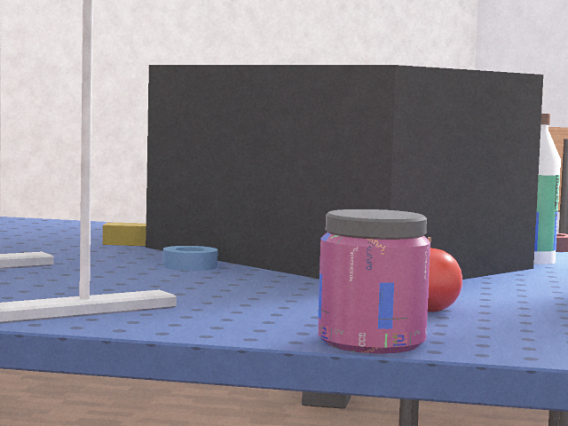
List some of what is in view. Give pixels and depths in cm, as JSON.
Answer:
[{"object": "block", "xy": [123, 233], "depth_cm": 139.1}]

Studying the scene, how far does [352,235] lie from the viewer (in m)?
0.830

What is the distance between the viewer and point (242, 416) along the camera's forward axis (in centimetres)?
323.7

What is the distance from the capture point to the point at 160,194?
135.4 centimetres

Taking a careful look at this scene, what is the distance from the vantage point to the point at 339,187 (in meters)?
1.150

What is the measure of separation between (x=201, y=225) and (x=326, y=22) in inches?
161.06

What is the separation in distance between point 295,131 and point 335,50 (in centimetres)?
420.1

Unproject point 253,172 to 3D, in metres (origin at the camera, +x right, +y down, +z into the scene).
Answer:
(-0.033, -0.044, 1.238)

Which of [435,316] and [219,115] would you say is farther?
[219,115]

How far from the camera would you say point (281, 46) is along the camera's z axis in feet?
16.915

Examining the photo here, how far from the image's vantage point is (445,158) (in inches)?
45.68

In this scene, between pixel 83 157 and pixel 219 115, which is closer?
pixel 83 157

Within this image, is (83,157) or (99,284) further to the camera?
(99,284)

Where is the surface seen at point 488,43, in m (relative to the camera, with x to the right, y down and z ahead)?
(1.039, -0.858, 5.771)

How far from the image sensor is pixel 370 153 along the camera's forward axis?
111.8cm

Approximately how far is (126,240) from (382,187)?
40.8cm

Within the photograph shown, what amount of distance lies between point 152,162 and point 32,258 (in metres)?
0.224

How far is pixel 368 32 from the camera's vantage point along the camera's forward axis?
213.92 inches
